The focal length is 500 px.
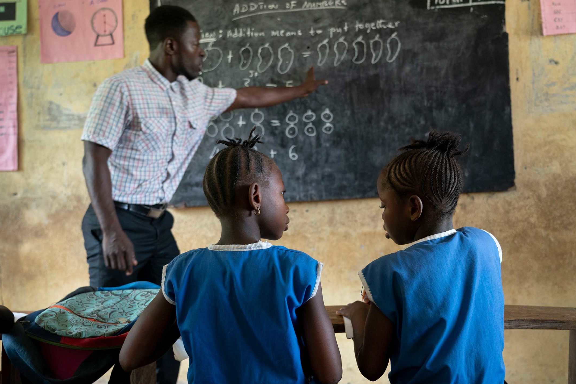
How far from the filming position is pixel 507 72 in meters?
2.72

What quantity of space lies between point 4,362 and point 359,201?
75.9 inches

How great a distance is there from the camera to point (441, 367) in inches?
42.4

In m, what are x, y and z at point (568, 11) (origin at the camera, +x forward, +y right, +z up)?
(2.71, 1.51, 0.97)

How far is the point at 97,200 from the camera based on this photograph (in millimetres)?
2126

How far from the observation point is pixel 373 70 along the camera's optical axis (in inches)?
111

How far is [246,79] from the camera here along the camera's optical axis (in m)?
2.92

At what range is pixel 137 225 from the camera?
2270 mm

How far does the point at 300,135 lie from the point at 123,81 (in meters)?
1.03

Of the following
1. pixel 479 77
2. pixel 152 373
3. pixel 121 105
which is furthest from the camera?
pixel 479 77

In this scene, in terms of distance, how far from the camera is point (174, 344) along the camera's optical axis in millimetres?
1335

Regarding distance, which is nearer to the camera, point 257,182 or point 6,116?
point 257,182

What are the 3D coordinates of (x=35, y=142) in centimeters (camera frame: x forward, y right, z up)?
(314, -157, 31)

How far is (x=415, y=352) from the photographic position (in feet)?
3.65

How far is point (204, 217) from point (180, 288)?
1897mm

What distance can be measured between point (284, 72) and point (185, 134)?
75 cm

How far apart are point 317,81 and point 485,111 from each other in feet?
3.05

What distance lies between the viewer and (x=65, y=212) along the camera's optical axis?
3.12 metres

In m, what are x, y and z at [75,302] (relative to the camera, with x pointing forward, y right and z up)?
(1.52, -0.64, -0.33)

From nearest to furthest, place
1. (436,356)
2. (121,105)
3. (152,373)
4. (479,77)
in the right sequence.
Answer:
(436,356)
(152,373)
(121,105)
(479,77)

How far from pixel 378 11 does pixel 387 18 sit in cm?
7

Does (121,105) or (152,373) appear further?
(121,105)

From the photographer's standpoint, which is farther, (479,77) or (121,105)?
(479,77)
